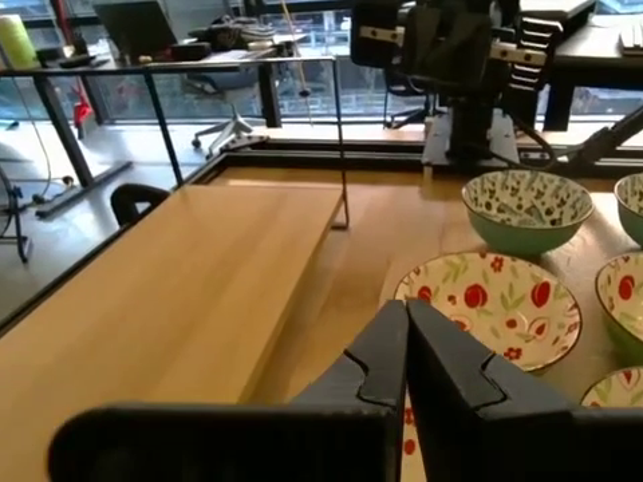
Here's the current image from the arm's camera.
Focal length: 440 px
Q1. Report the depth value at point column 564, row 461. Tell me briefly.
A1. Somewhere near 1.4 inches.

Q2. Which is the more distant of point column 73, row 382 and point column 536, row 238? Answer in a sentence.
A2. Point column 536, row 238 sits farther back.

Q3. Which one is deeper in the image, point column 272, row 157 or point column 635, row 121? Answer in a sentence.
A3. My answer is point column 272, row 157.

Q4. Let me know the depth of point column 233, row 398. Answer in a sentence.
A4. The depth is 10.4 inches.

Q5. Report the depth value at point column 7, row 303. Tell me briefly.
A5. Roughly 72.2 inches.

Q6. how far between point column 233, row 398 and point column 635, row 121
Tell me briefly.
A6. Somewhere around 20.8 inches.

